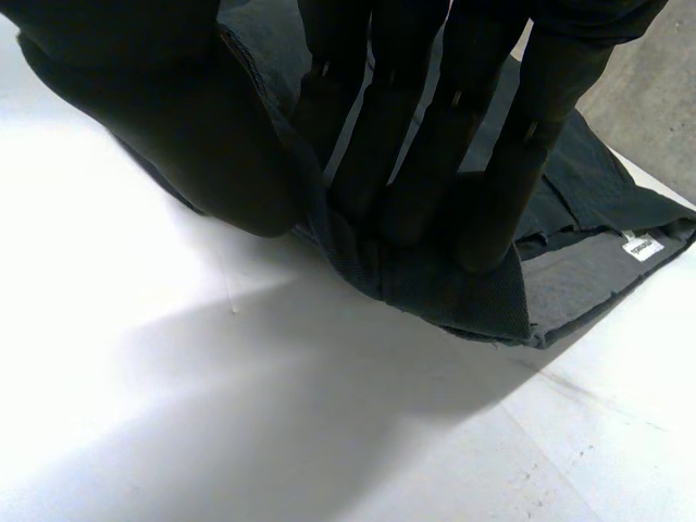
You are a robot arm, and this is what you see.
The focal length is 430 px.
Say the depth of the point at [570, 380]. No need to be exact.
~19 cm
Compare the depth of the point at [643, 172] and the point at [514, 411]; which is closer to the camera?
the point at [514, 411]
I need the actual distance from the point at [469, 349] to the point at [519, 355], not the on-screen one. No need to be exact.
~3 cm
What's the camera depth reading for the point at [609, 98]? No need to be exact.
~59 cm
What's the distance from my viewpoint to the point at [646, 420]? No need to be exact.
~19 cm
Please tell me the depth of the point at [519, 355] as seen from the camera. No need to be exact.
~19 cm
